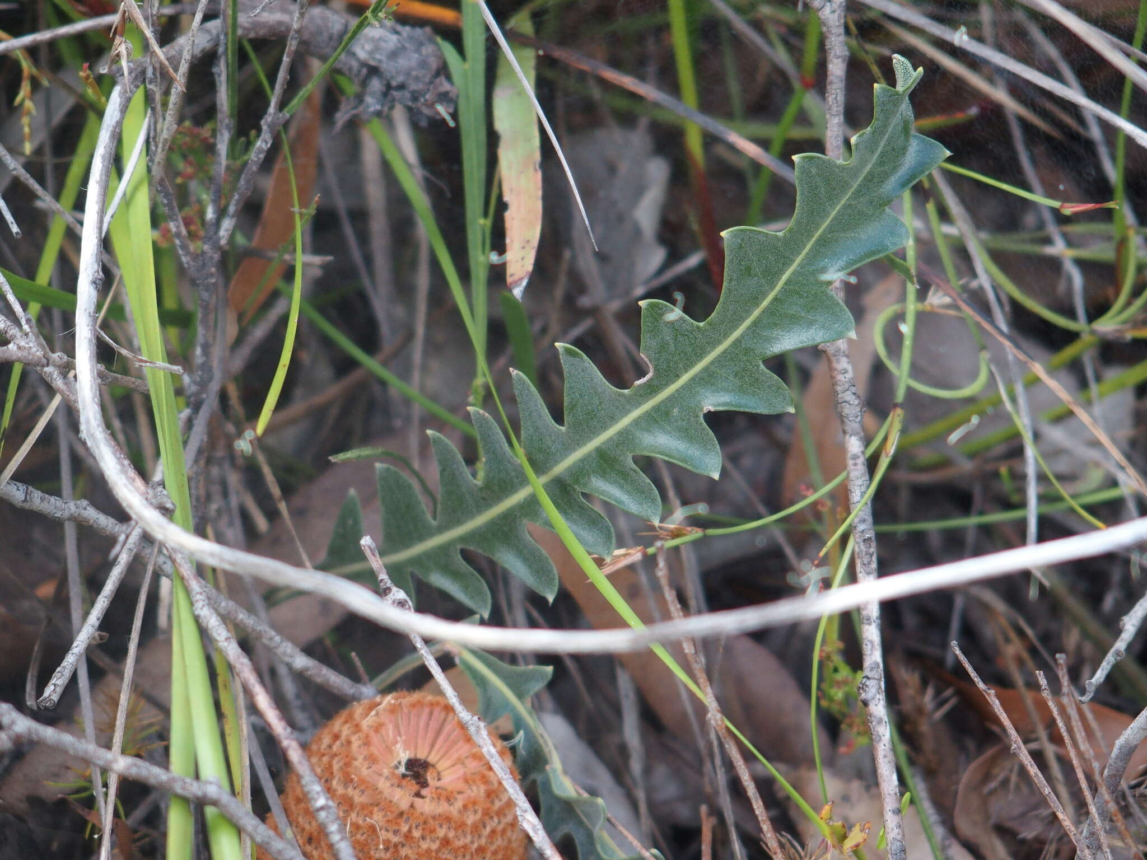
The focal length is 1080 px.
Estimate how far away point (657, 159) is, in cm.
39.5
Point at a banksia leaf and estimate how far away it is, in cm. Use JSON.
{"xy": [671, 383], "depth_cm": 28.4}
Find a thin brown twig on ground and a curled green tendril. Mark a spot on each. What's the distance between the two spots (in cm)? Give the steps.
Thin brown twig on ground: pixel (89, 622), depth ≈ 24.8 cm
Curled green tendril: pixel (922, 386), depth ≈ 31.8 cm
Offset across the image ≈ 22.2 cm
Depth offset = 31.8 - 24.8 = 7.0 cm
Total distance = √(offset across the image² + depth offset²) = √(22.2² + 7.0²) = 23.3 cm
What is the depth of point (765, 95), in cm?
37.7
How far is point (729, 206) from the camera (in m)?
0.39
